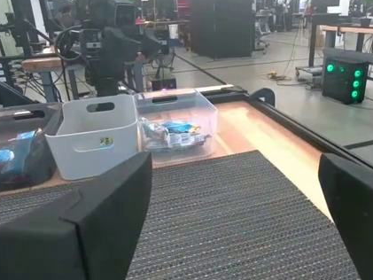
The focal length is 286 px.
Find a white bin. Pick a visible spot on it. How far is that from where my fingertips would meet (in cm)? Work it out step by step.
Where the fingertips would meet: at (240, 168), depth ≈ 10.9 cm
White bin: at (98, 152), depth ≈ 44.2 cm
Ahead = object depth - fingertip depth = 44.2 - 10.9 = 33.3 cm
Right of the fingertips ≈ -18.8 cm
Down from the fingertips ≈ 3.2 cm
Distance = √(ahead² + right² + down²) = √(33.3² + (-18.8)² + 3.2²) = 38.4 cm
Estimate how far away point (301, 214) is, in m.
0.352
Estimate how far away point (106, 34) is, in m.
0.514
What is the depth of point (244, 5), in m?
4.527
